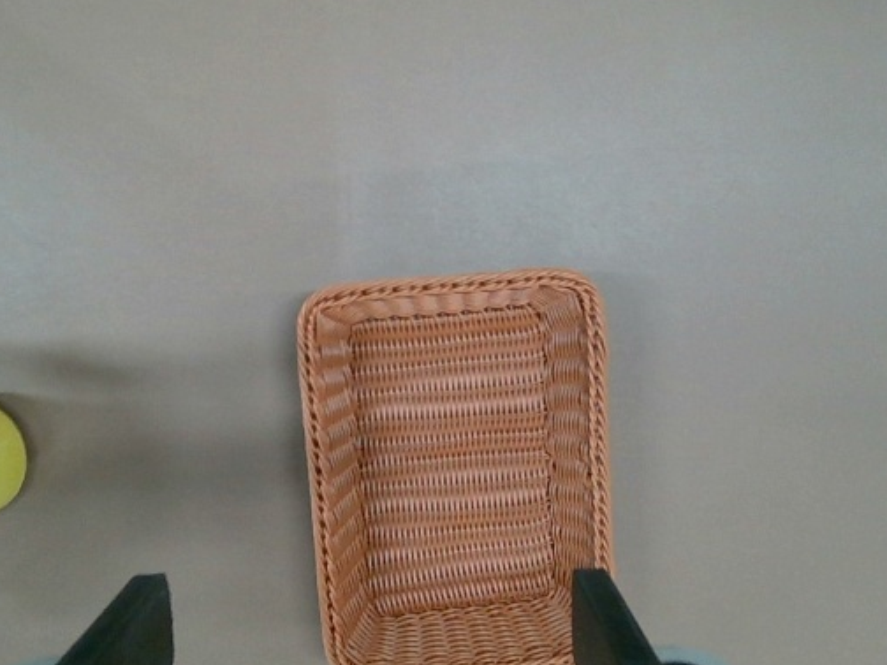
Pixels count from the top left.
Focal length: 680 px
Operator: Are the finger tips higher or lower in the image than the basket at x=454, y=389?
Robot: lower
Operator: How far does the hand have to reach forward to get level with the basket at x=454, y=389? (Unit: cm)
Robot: 43.1 cm
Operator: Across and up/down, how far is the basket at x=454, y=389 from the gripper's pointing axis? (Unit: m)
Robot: 0.047 m to the right; 0.038 m down
